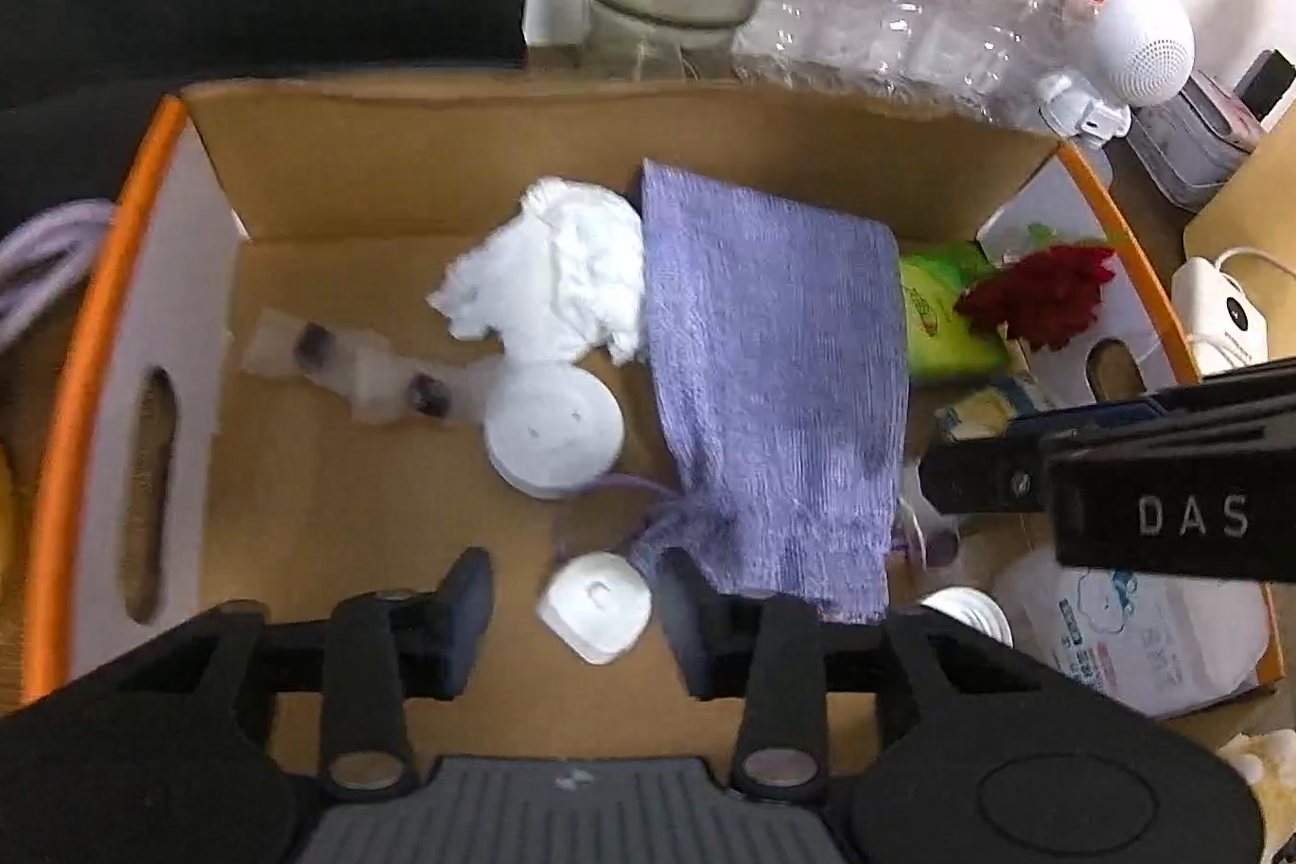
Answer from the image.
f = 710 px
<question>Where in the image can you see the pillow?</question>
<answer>No pillow in this image</answer>
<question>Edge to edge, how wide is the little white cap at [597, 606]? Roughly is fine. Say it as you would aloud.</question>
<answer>Twenty-nine millimetres</answer>
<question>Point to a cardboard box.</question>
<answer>[107, 361]</answer>
